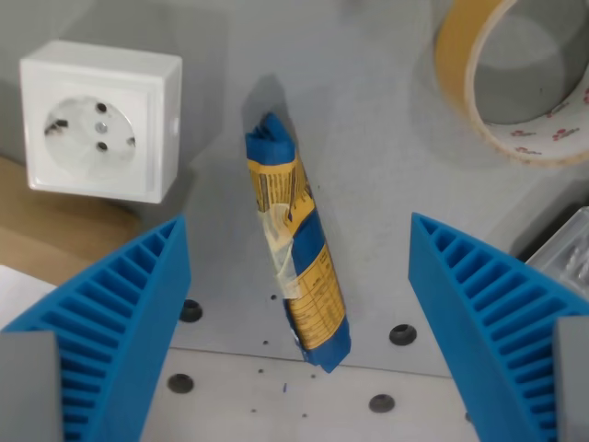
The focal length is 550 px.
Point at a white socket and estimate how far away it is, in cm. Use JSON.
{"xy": [101, 106], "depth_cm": 26.2}
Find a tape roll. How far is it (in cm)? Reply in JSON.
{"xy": [548, 140], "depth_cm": 27.5}
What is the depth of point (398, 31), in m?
0.277
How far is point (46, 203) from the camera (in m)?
0.285
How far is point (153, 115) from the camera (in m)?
0.247
